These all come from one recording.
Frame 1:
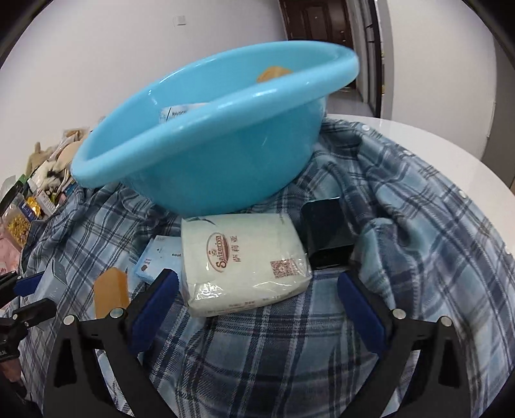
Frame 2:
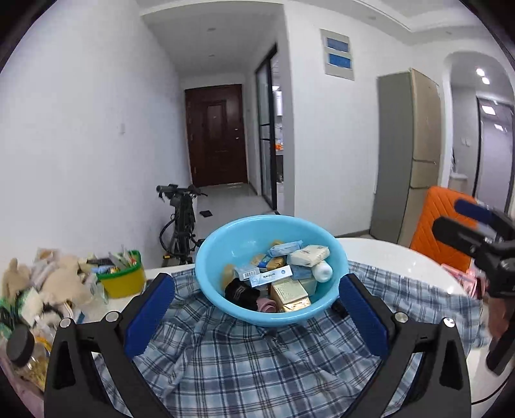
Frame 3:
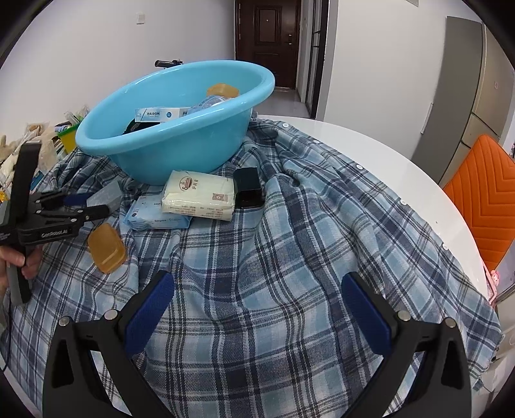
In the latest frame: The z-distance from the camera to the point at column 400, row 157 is 35.2 centimeters.
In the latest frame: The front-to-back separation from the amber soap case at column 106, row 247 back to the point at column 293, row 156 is 11.9 centimeters.
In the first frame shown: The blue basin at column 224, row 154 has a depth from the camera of 10.6 centimeters.
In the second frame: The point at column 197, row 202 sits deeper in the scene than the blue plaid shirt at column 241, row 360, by 304.8 centimeters.
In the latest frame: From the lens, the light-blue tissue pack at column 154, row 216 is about 19.4 centimeters away.
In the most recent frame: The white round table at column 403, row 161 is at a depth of 34.0 centimeters.
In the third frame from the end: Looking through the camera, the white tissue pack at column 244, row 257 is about 11.1 centimeters away.
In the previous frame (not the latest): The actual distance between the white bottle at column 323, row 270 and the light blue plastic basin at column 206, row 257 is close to 23.6 centimeters.
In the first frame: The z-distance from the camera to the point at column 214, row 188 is 13.5 centimeters.
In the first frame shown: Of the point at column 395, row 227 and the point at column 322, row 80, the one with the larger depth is the point at column 395, row 227.
